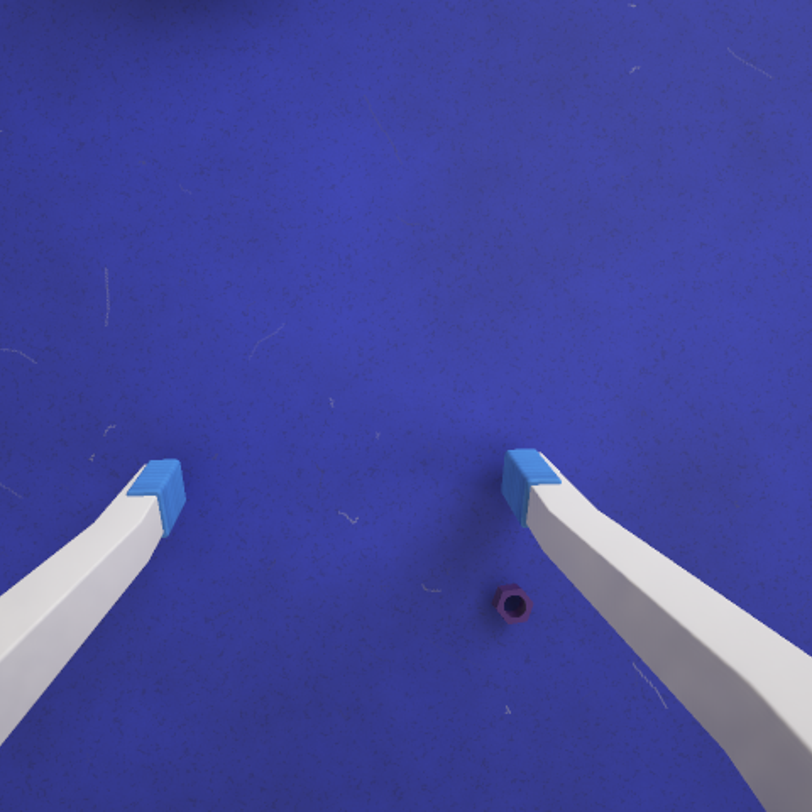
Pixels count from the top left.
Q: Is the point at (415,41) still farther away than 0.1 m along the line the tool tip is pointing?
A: no
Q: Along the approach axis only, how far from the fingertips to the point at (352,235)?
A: about 1.3 in
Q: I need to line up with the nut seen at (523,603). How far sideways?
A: right by 2.1 in
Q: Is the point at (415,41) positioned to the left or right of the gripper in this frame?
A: right
